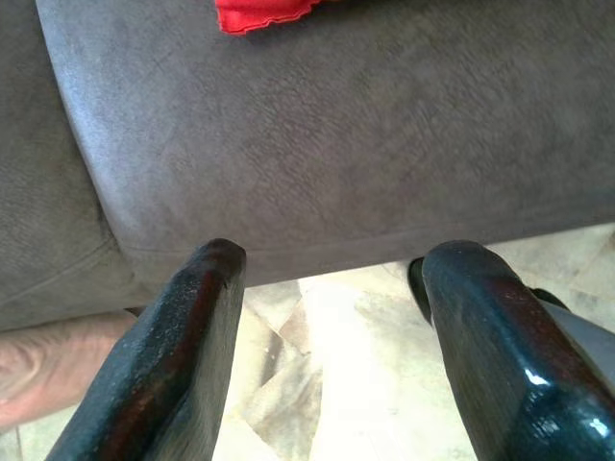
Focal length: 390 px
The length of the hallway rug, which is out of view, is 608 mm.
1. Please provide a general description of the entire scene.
The photo looks down on a grey-brown upholstered seat with a piece of red fabric at its upper edge. Two dark, glossy gripper fingers extend into view from the bottom, above a pale patterned floor. Part of a person's bare skin is visible at the lower left.
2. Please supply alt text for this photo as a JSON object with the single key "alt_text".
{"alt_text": "Two dark gripper fingers in front of a grey-brown upholstered seat, with red fabric at the top and a pale patterned floor below."}
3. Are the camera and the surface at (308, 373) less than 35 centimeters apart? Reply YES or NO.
NO.
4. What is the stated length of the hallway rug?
608 mm
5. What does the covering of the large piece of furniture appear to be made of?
Leather or a leather-like material
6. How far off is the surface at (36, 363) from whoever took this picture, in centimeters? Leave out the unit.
49
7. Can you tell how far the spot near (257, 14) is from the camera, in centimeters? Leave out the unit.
20
